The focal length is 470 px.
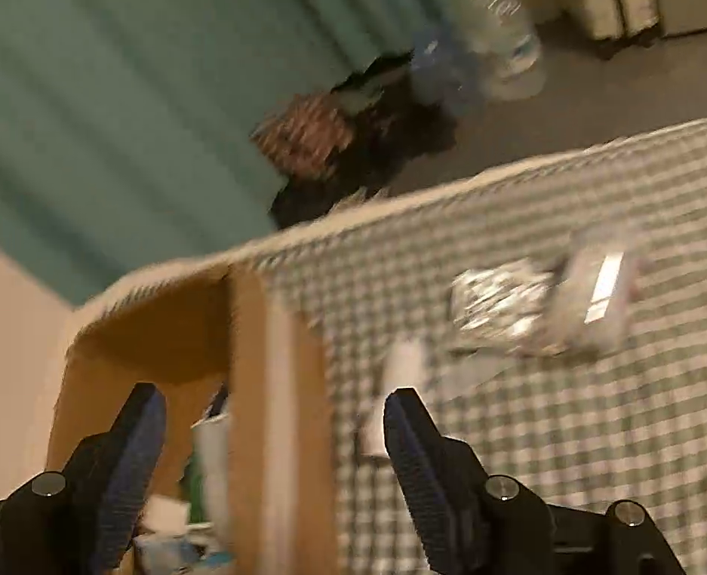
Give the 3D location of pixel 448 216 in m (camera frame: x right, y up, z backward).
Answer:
(0.095, 0.069, -0.450)

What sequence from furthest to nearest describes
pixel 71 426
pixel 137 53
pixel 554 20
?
1. pixel 554 20
2. pixel 137 53
3. pixel 71 426

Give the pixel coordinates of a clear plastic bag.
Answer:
[592,296]

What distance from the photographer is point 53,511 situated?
0.06 meters

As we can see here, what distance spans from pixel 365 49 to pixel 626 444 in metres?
2.00

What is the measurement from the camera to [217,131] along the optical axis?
1254 millimetres

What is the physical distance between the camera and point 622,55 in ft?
4.17

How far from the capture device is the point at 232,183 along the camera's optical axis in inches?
49.14

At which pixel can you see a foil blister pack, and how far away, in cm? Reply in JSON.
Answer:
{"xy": [494, 296], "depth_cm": 37.6}

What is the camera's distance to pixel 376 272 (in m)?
0.46

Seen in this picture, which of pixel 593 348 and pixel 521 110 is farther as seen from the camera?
pixel 521 110

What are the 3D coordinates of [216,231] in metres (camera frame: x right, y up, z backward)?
(-0.350, 0.145, -1.149)

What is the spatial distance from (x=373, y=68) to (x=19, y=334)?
185.5 cm

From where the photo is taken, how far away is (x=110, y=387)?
41.7 centimetres

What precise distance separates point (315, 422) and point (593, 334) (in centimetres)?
22.3

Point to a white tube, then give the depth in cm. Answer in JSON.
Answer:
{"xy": [406, 363], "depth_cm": 36.7}

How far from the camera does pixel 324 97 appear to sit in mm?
1664

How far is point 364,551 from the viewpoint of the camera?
319mm

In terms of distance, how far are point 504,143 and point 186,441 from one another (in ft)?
4.08
